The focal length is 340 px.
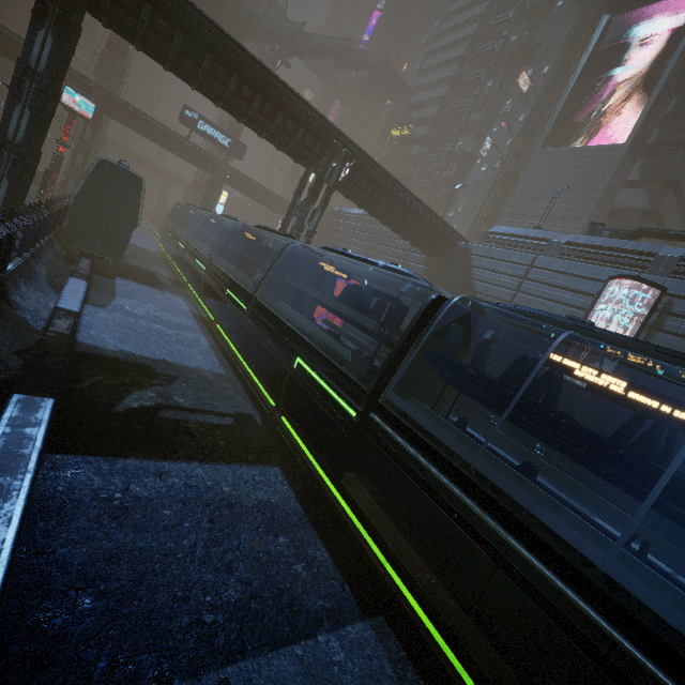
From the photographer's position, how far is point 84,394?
8469 millimetres

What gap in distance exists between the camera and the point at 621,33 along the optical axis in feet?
133

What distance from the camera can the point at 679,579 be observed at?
535 centimetres

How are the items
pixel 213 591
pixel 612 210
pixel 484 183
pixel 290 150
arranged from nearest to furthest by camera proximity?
1. pixel 213 591
2. pixel 290 150
3. pixel 612 210
4. pixel 484 183

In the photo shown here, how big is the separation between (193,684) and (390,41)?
9525cm

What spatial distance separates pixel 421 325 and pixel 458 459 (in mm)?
3435

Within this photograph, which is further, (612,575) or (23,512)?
(23,512)

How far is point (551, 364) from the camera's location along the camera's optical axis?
5168mm

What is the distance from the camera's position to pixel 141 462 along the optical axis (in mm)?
7191

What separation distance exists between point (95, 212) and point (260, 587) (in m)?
19.6

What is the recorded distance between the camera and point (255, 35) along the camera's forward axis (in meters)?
46.6

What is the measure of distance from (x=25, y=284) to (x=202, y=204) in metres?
38.0

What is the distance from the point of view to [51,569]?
4.61 metres

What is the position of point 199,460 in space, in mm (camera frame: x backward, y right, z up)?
(-8094, -3377, -2795)

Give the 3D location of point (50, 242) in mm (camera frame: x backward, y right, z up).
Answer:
(-17281, -14716, 5049)

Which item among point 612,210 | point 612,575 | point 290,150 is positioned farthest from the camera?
point 612,210

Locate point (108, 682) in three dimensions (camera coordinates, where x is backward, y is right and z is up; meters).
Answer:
(-3.84, -2.62, -3.81)

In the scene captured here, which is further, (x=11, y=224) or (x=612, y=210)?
(x=612, y=210)

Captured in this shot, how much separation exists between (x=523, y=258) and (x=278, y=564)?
24886mm

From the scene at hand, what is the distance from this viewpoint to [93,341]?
37.1 feet

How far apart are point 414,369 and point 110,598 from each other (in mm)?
6548

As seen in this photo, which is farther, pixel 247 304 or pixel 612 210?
pixel 612 210

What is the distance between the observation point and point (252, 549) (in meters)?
6.39
